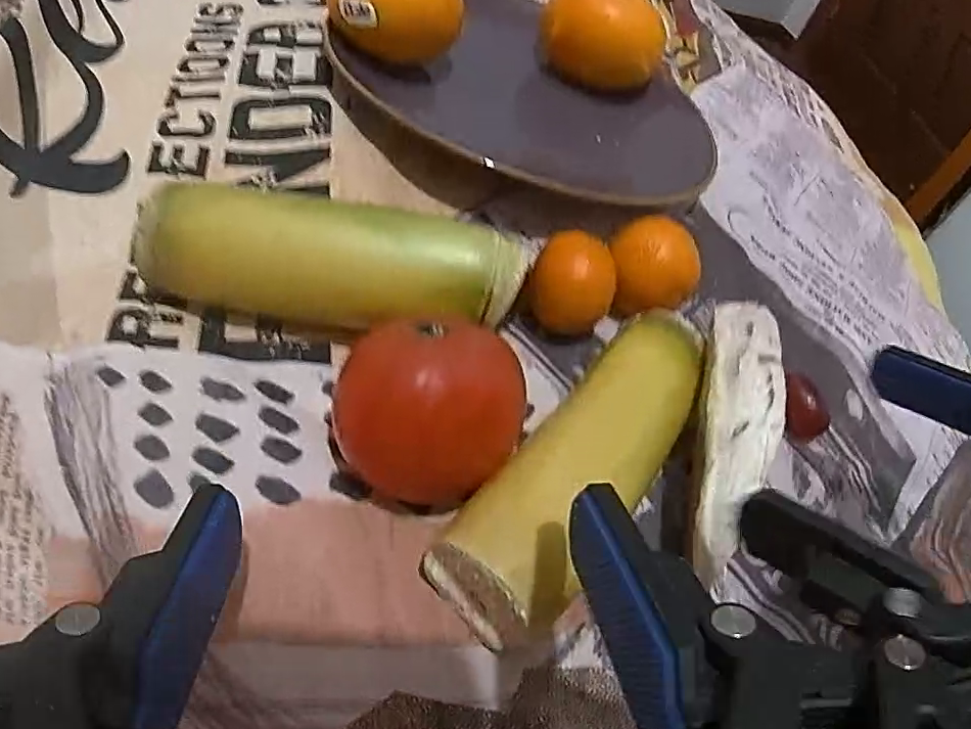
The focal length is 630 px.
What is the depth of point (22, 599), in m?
0.125
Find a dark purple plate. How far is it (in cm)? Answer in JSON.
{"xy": [489, 101], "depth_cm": 27.5}
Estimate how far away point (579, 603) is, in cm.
15.5
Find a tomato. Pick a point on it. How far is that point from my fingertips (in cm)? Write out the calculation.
Where the fingertips would meet: at (407, 497), depth ≈ 13.1 cm
Tomato: at (426, 397), depth ≈ 14.4 cm
Ahead = object depth - fingertip depth = 14.4 - 13.1 = 1.3 cm
Right of the fingertips ≈ 0.4 cm
Down from the fingertips ≈ -2.0 cm
Straight-line distance = √(ahead² + right² + down²) = √(1.3² + 0.4² + (-2.0)²) = 2.4 cm
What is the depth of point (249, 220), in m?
0.172
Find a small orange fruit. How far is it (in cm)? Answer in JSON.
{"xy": [602, 32], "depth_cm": 27.6}
